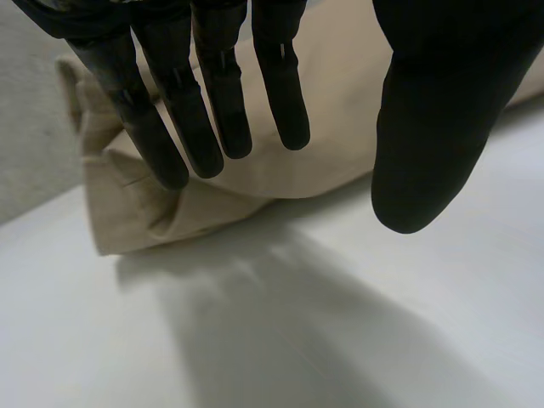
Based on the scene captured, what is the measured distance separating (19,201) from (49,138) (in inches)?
4.68

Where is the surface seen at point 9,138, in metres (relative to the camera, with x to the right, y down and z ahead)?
(-0.427, -0.112, 0.536)

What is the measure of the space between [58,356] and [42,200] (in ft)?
1.453

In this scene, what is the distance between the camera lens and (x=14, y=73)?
1.701 ft

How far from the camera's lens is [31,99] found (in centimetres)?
53.7

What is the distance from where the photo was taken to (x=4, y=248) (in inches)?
17.44

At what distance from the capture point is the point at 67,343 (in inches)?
9.43

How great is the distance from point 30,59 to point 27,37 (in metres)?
0.030

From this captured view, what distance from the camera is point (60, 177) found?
0.586 m

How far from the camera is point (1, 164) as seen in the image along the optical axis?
1.770 feet

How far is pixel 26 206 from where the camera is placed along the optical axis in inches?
22.39

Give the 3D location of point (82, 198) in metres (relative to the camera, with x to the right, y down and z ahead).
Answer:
(-0.305, -0.013, 0.530)

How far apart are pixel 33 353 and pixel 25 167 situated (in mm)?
435

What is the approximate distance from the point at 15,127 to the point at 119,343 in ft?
1.609

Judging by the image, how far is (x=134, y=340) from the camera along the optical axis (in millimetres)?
229

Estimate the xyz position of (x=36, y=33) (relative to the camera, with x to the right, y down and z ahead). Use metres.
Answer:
(-0.371, -0.272, 0.519)

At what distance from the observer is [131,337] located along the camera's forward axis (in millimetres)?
232

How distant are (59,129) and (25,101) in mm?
61
